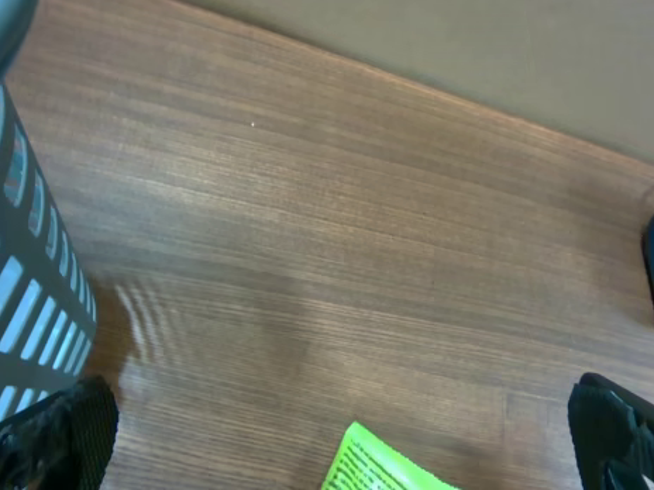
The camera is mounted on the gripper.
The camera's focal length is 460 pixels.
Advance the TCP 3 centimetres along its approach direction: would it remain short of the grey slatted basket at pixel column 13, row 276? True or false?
true

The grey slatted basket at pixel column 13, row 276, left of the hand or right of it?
left

